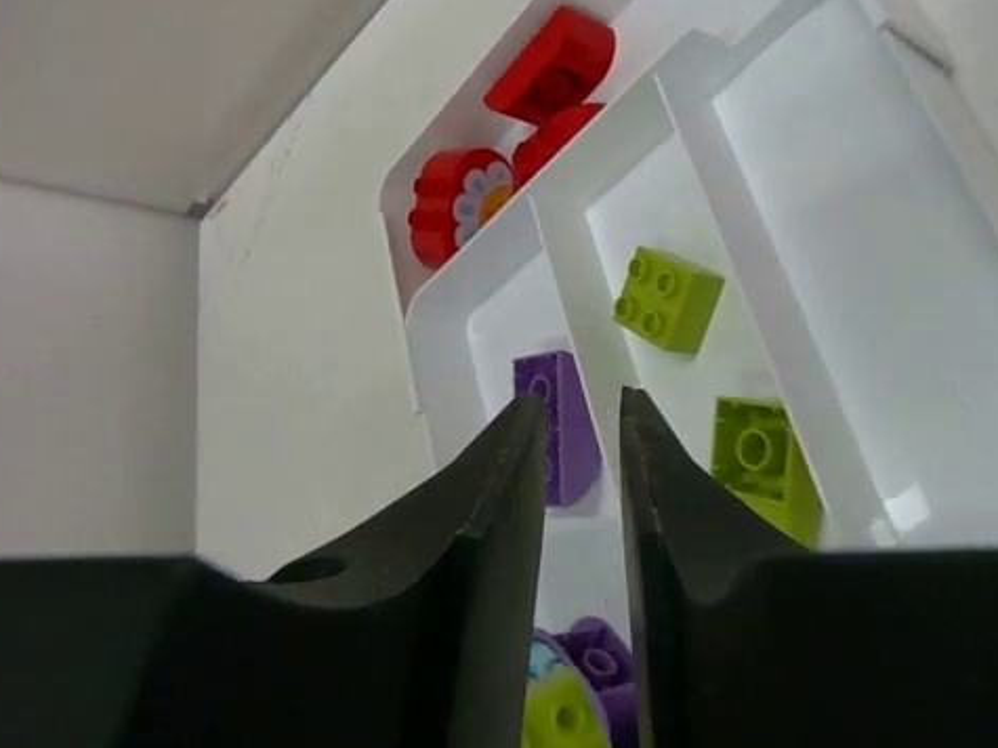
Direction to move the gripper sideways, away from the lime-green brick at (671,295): left.
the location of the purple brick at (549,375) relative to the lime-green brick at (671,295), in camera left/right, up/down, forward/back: 4.8 centimeters to the left, 3.3 centimeters down and 4.5 centimeters forward
